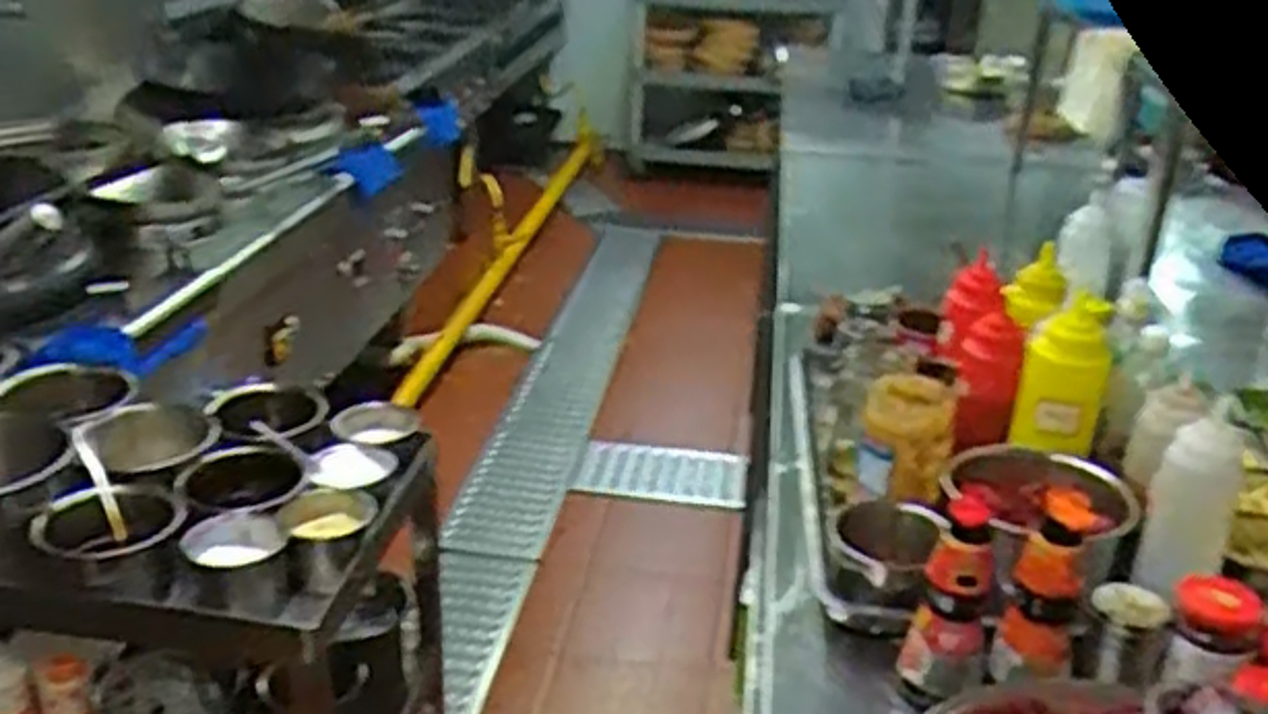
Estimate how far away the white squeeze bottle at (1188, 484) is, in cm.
106.2
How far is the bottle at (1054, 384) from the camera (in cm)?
123.1
